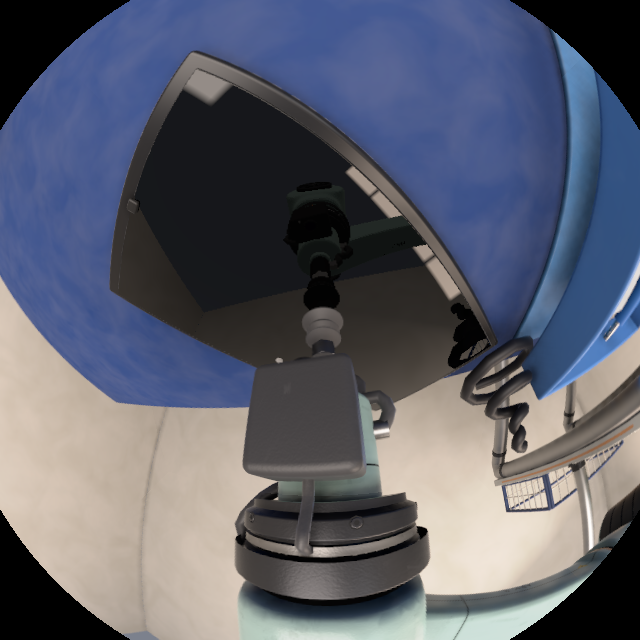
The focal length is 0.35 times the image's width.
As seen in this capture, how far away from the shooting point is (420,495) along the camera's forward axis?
944 mm

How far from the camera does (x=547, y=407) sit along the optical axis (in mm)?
953

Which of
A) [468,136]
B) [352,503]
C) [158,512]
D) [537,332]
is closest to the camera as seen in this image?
[352,503]

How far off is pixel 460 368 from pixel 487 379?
0.061m

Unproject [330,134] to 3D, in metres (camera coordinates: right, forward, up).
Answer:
(0.005, 0.074, 0.081)

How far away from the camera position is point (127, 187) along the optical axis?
0.252 feet

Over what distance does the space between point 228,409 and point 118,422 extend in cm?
104.9

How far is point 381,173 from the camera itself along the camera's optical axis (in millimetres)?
87

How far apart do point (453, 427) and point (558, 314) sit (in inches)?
56.96

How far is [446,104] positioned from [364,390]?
0.493 feet

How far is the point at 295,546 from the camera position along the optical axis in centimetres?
3.3

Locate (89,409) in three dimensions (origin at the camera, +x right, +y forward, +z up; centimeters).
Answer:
(-176.8, 95.7, -68.6)

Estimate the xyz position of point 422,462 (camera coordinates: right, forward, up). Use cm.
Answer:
(63.3, 108.9, -88.0)

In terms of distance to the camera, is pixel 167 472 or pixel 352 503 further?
pixel 167 472

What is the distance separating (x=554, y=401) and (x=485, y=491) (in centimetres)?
90.6

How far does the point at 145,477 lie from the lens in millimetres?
1228

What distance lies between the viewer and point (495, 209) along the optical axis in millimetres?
99

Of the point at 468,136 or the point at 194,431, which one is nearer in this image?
the point at 468,136

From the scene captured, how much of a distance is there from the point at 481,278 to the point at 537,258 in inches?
2.60

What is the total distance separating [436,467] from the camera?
3.399 ft

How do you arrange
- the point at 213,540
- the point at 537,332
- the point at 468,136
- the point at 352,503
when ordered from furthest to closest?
the point at 213,540 > the point at 537,332 > the point at 468,136 > the point at 352,503

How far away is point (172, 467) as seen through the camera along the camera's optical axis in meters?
1.345

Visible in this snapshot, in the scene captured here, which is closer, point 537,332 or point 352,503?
point 352,503
